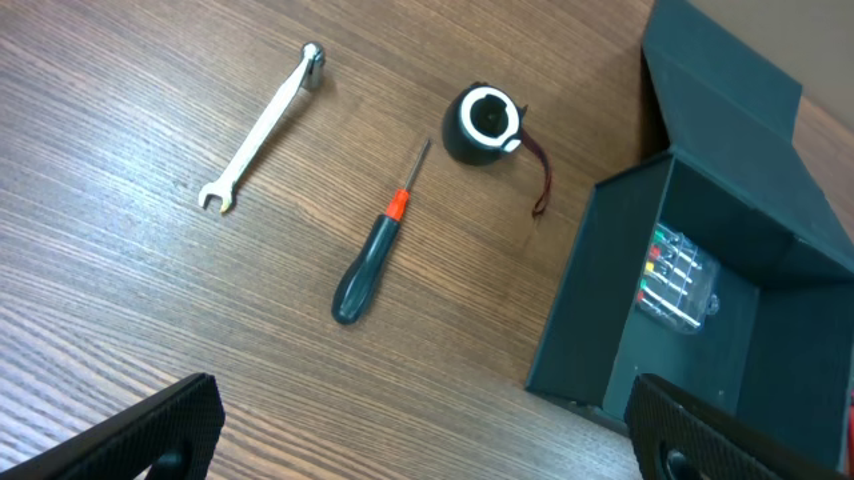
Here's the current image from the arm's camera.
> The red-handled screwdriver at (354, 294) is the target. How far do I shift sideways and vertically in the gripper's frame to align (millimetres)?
left by 46 millimeters and down by 81 millimeters
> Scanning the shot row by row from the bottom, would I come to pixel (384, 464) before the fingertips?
yes
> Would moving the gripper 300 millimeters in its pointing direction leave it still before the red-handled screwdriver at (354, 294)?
no
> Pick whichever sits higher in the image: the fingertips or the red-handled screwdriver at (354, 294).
the red-handled screwdriver at (354, 294)
